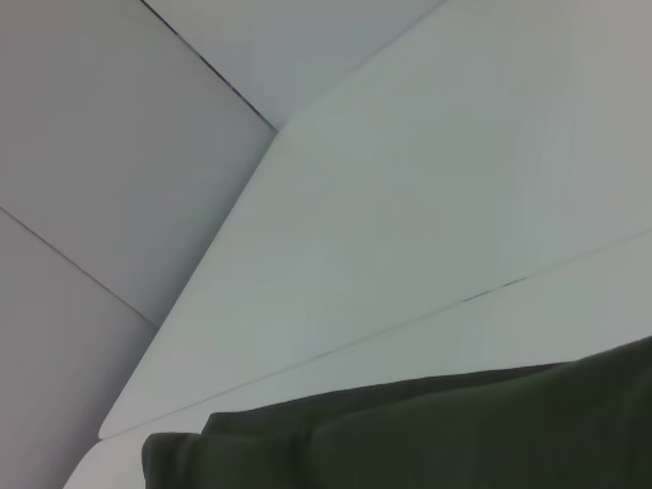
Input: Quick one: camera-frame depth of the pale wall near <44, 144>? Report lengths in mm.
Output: 1024 millimetres
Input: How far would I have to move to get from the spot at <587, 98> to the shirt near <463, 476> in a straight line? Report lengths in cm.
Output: 29.9 centimetres
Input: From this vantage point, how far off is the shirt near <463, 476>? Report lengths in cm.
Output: 37.2 centimetres
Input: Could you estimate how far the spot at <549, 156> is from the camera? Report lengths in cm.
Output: 53.0 centimetres
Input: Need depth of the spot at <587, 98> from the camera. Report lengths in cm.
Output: 54.5 centimetres
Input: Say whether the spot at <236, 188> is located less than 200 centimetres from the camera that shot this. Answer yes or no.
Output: yes
